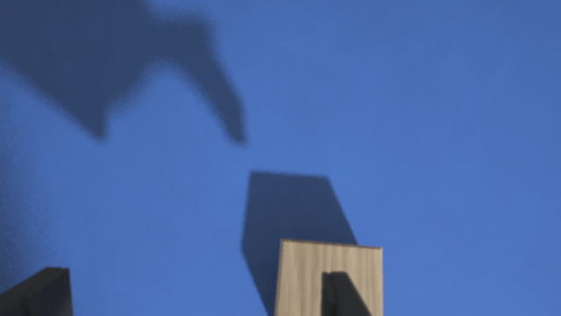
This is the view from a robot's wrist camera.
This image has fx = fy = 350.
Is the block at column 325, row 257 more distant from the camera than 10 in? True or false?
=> false
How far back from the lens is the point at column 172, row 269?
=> 7.6 in
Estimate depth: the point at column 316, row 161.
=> 8.3 in
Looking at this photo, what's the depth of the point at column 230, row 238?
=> 7.8 in
